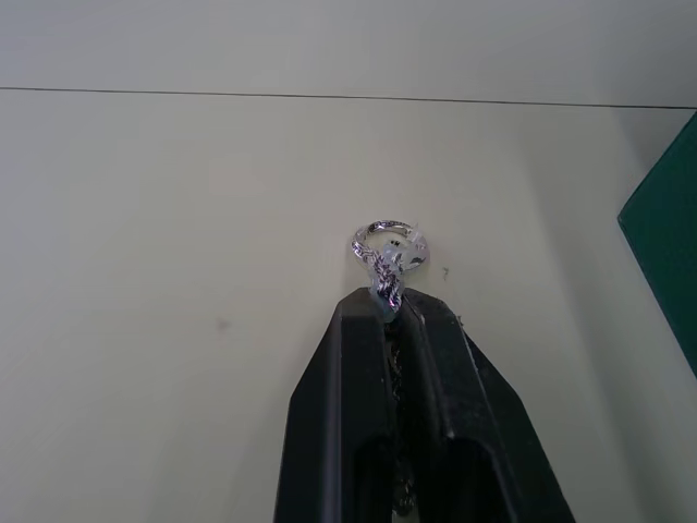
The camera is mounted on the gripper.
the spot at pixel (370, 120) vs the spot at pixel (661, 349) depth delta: 52 mm
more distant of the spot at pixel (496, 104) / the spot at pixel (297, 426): The spot at pixel (496, 104)
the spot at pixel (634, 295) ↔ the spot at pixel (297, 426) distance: 94 mm
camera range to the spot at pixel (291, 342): 100 mm
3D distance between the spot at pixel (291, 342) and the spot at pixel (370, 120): 89 mm
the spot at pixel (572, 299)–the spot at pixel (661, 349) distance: 22 mm
